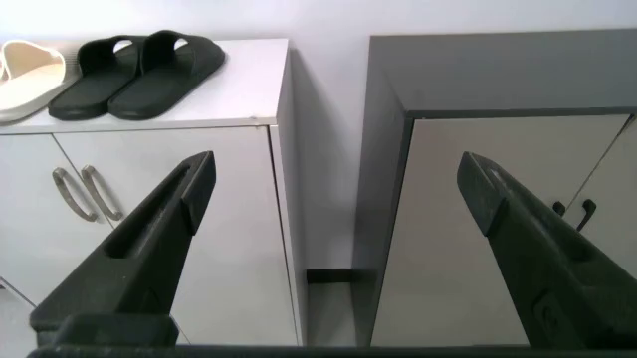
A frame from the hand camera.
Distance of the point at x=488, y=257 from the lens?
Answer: 0.540 m or so.
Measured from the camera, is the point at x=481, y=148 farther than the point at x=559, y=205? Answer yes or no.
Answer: no
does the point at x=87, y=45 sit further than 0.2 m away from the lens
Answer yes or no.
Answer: yes
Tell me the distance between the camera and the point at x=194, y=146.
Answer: The point at x=194, y=146 sits about 0.388 m away.
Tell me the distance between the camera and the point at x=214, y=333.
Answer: Around 0.693 m.
